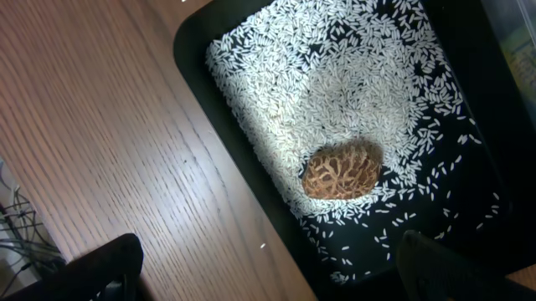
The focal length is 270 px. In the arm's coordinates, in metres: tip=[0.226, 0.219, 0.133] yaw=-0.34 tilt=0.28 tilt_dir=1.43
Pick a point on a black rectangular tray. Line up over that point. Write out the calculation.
Black rectangular tray: pixel (501, 247)
Where the gripper would land: (278, 161)
Error right in the picture ≈ 0.186 m
Error up in the picture ≈ -0.066 m
Picture right, in the arm's axes = (cos(yaw), sin(yaw)) = (cos(-0.34), sin(-0.34)) = (0.943, -0.333)
Picture up, in the arm's axes = (-sin(yaw), cos(yaw)) = (0.333, 0.943)
Move = error right · picture right + error up · picture up = 0.186 · (0.943, -0.333) + (-0.066) · (0.333, 0.943) = (0.153, -0.124) m
Target = tip + move = (0.226, 0.219) + (0.153, -0.124) = (0.379, 0.095) m
Length of the move = √(0.153² + (-0.124)²) = 0.197 m
Lined up before moving (within 0.02 m)? 0.197 ≥ 0.02, so no
